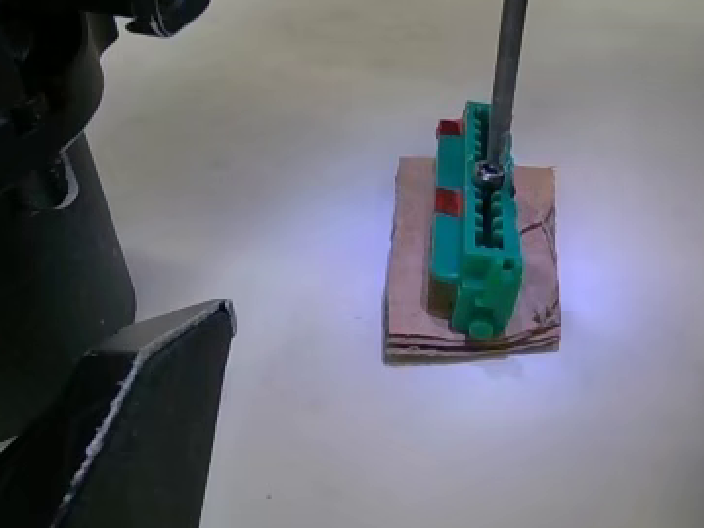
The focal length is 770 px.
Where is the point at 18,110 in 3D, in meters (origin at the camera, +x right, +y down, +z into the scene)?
(-0.033, -0.015, 0.081)

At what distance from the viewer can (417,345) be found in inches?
4.50

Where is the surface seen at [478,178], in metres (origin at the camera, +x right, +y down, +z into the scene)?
(0.019, -0.013, 0.116)

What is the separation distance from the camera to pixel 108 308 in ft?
0.375

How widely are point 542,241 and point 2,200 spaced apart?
0.262 ft

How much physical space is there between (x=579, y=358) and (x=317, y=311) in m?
0.041

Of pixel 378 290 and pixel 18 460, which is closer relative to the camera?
pixel 18 460

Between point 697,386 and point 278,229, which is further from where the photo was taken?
point 278,229

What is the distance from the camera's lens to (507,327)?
0.114 m

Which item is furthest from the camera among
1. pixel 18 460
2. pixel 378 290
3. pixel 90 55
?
pixel 378 290

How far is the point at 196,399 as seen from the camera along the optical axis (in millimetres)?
87

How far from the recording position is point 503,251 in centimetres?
10.7

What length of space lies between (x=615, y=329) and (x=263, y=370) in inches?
2.12

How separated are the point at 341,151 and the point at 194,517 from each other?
0.085 metres

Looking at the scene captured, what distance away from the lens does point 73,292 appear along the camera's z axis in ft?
0.345

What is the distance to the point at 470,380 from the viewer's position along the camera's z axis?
0.110 meters

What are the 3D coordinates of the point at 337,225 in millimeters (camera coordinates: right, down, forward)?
(-2, -7, 139)

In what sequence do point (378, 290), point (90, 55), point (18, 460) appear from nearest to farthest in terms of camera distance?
point (18, 460), point (90, 55), point (378, 290)

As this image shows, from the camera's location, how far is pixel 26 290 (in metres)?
0.098

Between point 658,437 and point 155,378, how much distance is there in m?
0.066

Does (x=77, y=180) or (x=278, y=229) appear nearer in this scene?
(x=77, y=180)

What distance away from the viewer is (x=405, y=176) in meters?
0.144

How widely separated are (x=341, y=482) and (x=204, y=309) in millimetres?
29
